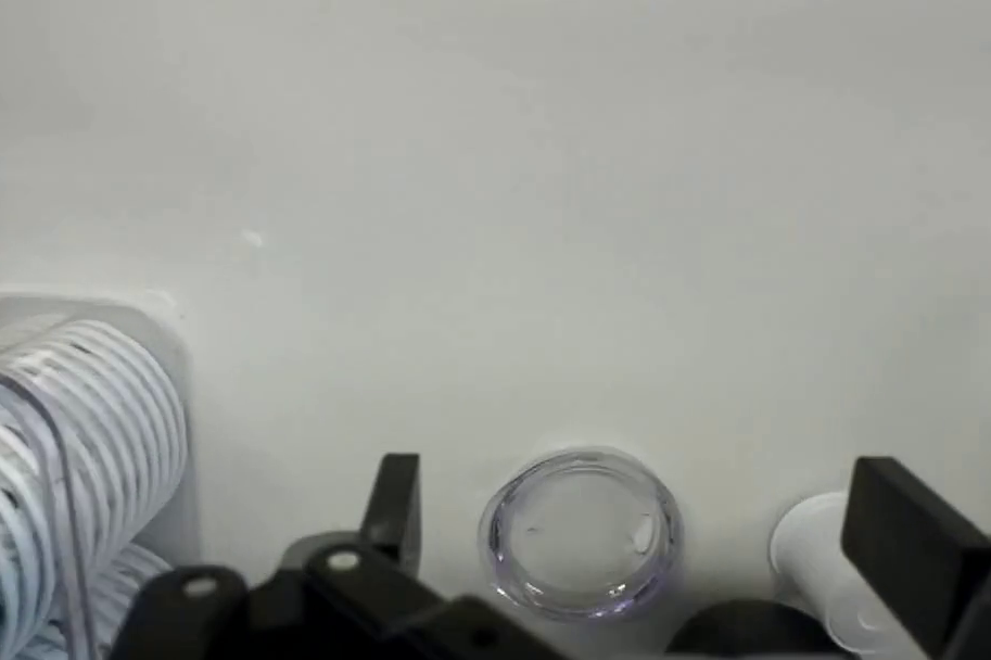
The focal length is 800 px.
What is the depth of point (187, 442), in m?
0.327
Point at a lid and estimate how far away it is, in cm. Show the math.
Location: (585, 534)
Edges: (480, 540), (681, 531)
Size in pixels = sqrt((681 - 480)^2 + (540 - 531)^2) = 201 px
True size: about 8.3 cm
Distance from the camera = focal length * true size / size in pixels = 800 * 8.3 / 201 = 33.0 cm
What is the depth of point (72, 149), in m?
0.289
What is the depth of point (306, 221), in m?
0.294
